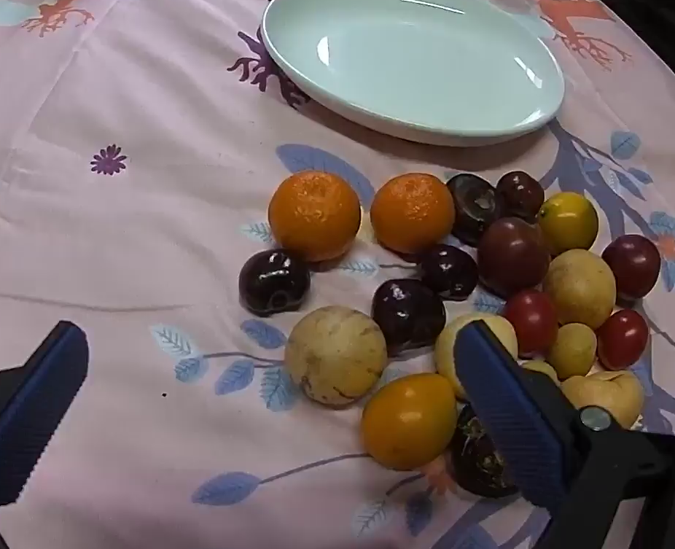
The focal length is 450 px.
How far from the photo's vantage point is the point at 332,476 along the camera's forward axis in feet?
0.568

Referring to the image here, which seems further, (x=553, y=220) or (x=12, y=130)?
(x=12, y=130)

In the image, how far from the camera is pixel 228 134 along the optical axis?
11.00 inches

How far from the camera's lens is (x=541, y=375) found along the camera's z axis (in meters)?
0.090

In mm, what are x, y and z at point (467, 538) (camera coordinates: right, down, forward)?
(55, 108, 153)

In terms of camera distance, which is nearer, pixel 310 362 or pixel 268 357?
pixel 310 362

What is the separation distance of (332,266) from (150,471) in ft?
0.441

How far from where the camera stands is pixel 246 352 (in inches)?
7.98

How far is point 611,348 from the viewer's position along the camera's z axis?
206 mm

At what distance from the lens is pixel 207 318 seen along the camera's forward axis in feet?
0.686

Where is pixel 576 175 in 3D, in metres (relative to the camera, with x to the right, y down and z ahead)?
(0.181, -0.065, 0.294)

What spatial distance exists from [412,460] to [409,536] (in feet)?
0.105

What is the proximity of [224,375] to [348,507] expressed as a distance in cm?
8.1

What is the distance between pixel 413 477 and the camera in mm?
177

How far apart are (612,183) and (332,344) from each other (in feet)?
0.853

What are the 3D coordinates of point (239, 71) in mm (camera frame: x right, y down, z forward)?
(-75, -158, 318)

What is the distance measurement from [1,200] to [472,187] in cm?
29.7

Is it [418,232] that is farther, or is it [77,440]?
[418,232]

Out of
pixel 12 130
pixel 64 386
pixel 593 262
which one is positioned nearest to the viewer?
pixel 64 386

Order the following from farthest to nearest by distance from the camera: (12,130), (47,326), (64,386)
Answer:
(12,130)
(47,326)
(64,386)

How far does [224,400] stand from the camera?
188 mm

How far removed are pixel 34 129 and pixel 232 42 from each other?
0.182 m

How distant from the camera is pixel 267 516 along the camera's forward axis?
0.157 metres
